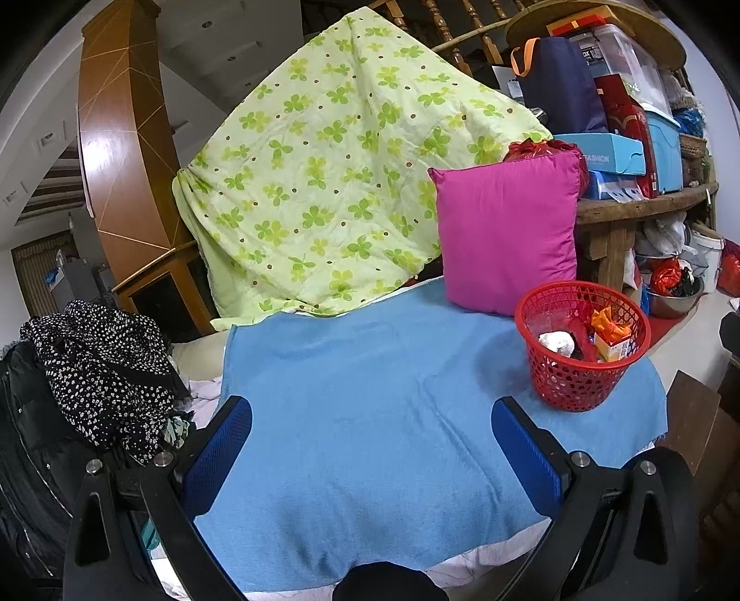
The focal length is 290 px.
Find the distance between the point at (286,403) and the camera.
61.4cm
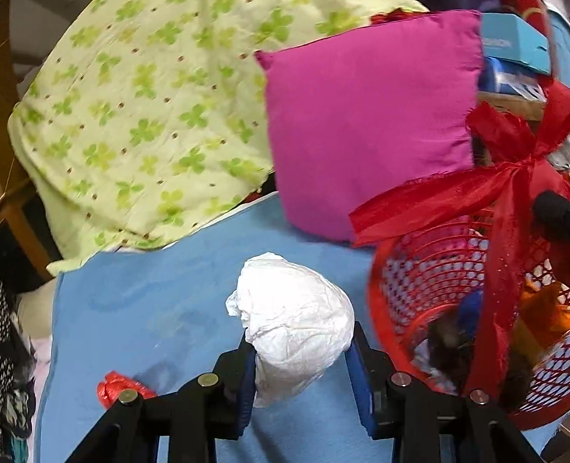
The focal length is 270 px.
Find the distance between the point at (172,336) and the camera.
40.4cm
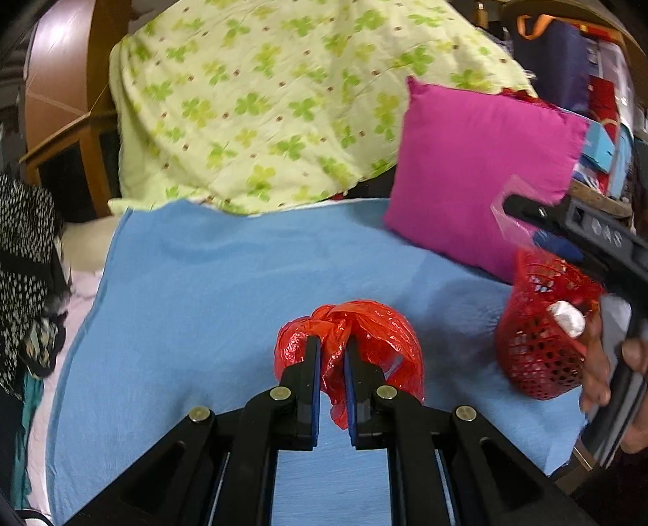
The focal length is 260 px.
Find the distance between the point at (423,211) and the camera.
49.4cm
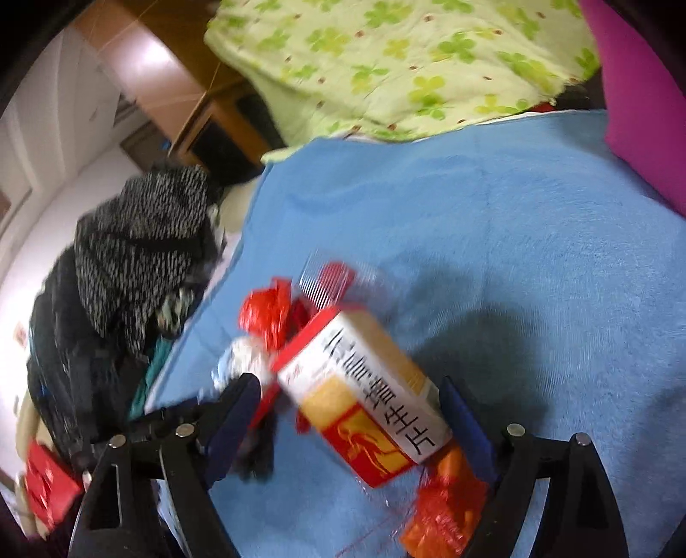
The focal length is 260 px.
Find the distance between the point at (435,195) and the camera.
26.8cm
